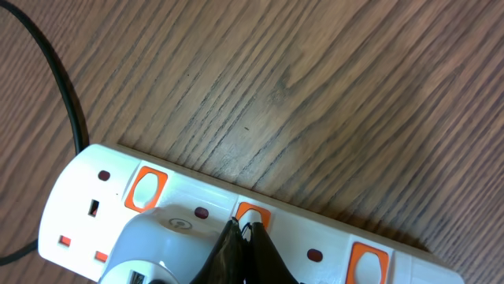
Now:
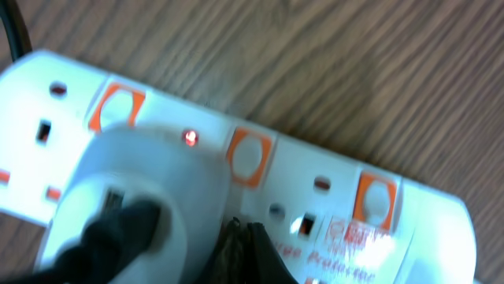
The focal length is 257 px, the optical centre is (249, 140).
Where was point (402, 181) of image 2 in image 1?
[394, 252]
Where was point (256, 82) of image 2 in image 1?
[260, 156]
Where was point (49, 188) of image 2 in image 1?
[96, 253]
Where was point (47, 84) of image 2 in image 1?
[96, 173]
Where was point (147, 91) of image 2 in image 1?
[169, 173]
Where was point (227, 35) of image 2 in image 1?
[235, 116]
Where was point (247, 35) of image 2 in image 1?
[251, 116]
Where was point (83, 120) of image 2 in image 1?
[120, 200]
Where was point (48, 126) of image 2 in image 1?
[97, 203]
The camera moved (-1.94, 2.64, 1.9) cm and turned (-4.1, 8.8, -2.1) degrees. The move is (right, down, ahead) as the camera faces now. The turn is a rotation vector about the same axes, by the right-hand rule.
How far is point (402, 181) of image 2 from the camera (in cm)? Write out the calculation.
Same point in image 1: (394, 252)
Lens distortion: small
Without the rotation = (394, 252) rotated by (4.1, -8.8, 2.1) degrees = (339, 228)
Disparity in x = 339 − 402 = -63 px
Pixels from centre = 339 − 249 = 90 px
Depth = (focal length × move right − pixels from centre × move ahead) ÷ disparity = (257 × (-1.94) − 90 × 1.9) ÷ (-63) = (-498.58 − 171) ÷ (-63) = -669.58 ÷ (-63) = 10.6 cm
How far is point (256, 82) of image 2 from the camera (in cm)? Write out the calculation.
Same point in image 1: (260, 156)
Lens distortion: small
Without the rotation = (260, 156) rotated by (4.1, -8.8, 2.1) degrees = (220, 137)
Disparity in y = 137 − 82 = 55 px
Pixels from centre = 137 − 140 = -3 px
Depth = (focal length × move down − pixels from centre × move ahead) ÷ disparity = (257 × 2.64 − (-3) × 1.9) ÷ 55 = (678.48 − (-5.7)) ÷ 55 = 684.18 ÷ 55 = 12.4 cm
